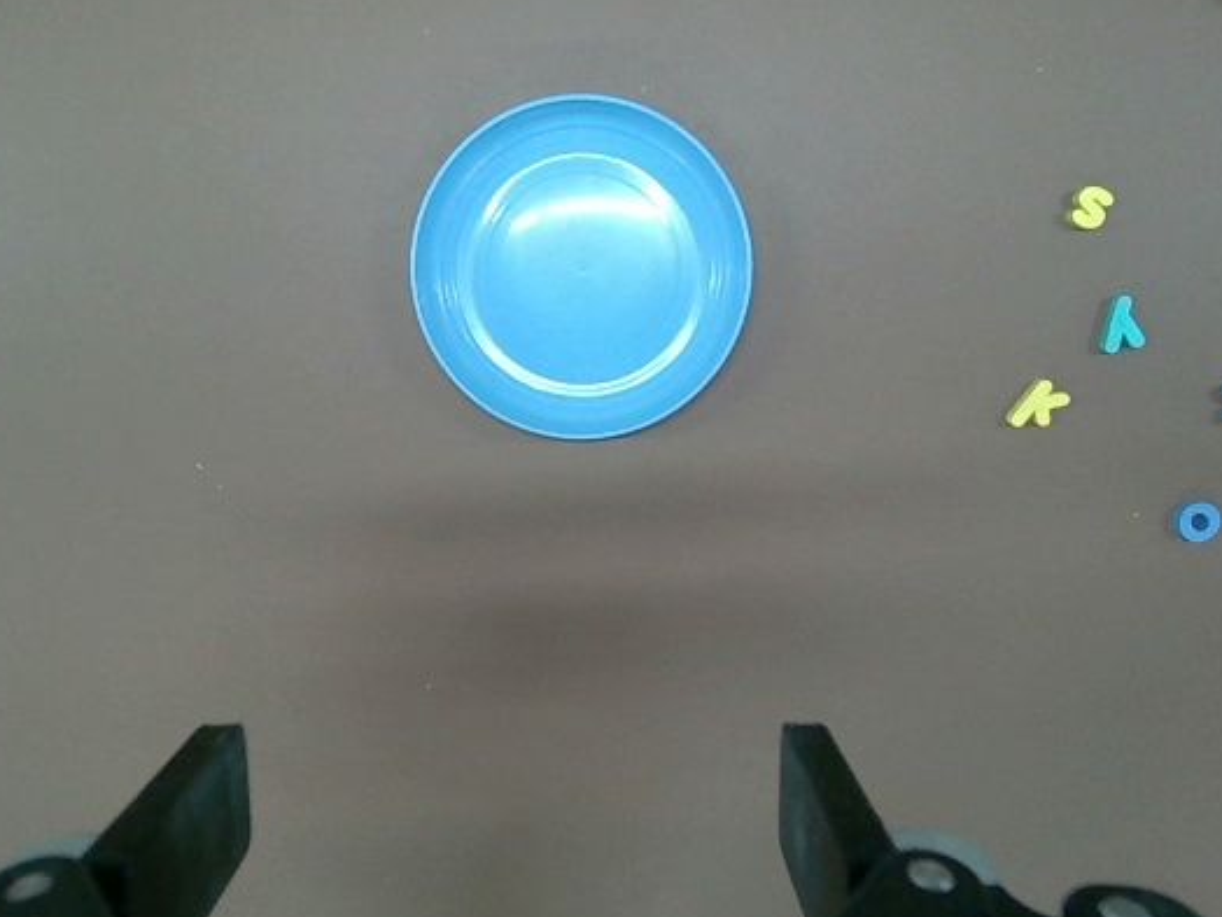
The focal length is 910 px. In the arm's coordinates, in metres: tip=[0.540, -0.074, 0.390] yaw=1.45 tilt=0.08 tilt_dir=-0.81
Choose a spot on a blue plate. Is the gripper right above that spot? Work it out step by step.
Blue plate: pixel (579, 246)
Spot straight below the gripper: (589, 412)
Offset right in the picture ≈ -0.005 m
Offset up in the picture ≈ 0.098 m
Picture right, in the arm's axes = (cos(yaw), sin(yaw)) = (cos(1.45), sin(1.45)) = (0.121, 0.993)
Picture up, in the arm's axes = (-sin(yaw), cos(yaw)) = (-0.993, 0.121)
Move = offset right × picture right + offset up × picture up = -0.005 × (0.121, 0.993) + 0.098 × (-0.993, 0.121) = (-0.098, 0.007) m
Target = tip + move = (0.540, -0.074) + (-0.098, 0.007) = (0.442, -0.067) m
Distance to move = √((-0.098)² + 0.007²) = 0.098 m
Lined up (within 0.02 m)? 0.098 ≥ 0.02, so no
